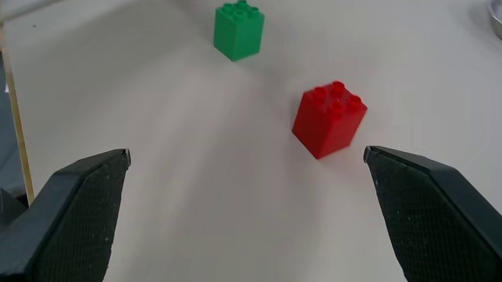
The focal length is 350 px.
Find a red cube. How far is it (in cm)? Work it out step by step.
Position in the image: (330, 114)
Edges: (310, 152), (343, 84)
Size in pixels = √((343 - 310)² + (152 - 84)²) = 76 px
True size ≈ 5.0 cm
Depth = focal length · true size / size in pixels = 350 · 5.0 / 76 = 23.0 cm
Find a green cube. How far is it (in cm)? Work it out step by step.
Position in the image: (239, 22)
Edges: (237, 60), (241, 0)
Size in pixels = √((241 - 237)² + (60 - 0)²) = 60 px
True size ≈ 5.2 cm
Depth = focal length · true size / size in pixels = 350 · 5.2 / 60 = 30.3 cm
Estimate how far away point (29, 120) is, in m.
0.239
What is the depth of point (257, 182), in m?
0.219
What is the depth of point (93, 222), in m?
0.076
